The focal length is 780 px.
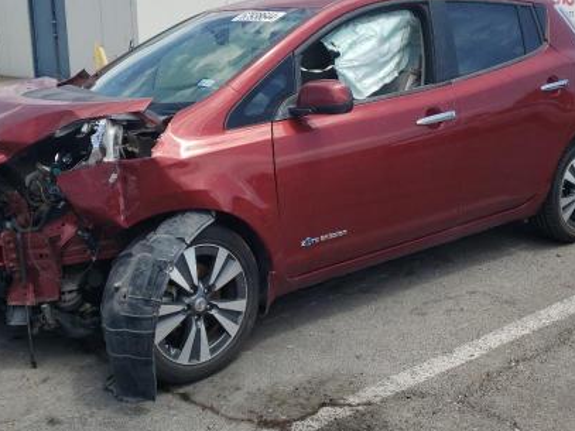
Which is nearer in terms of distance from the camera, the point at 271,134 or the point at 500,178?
the point at 271,134

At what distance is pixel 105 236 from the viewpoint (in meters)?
3.53

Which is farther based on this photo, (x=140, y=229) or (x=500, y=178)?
(x=500, y=178)

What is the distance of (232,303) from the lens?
365 centimetres

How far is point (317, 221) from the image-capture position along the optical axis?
3907 millimetres

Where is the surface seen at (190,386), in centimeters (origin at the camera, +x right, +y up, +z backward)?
(-45, -78, -357)

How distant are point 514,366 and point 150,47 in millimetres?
2825

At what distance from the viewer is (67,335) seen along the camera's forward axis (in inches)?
150

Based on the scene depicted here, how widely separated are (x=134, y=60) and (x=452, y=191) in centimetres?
205

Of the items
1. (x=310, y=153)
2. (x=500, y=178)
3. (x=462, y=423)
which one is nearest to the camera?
(x=462, y=423)

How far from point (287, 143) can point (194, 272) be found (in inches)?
31.1

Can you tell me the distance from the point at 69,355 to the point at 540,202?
312 centimetres

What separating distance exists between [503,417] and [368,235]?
1243 millimetres

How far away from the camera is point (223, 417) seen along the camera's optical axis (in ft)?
10.8

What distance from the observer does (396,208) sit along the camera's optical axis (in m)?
4.22

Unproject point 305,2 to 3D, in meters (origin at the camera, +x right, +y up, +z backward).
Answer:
(0.10, 1.18, -4.30)

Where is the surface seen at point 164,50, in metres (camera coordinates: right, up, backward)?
(-0.73, 0.98, -4.57)

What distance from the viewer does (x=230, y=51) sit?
13.5ft

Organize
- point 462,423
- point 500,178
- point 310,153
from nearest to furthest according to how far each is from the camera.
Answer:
point 462,423 < point 310,153 < point 500,178

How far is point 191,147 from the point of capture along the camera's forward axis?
11.5 ft

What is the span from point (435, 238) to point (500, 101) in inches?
36.2

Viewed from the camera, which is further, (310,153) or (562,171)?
(562,171)

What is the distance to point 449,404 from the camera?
3.34m
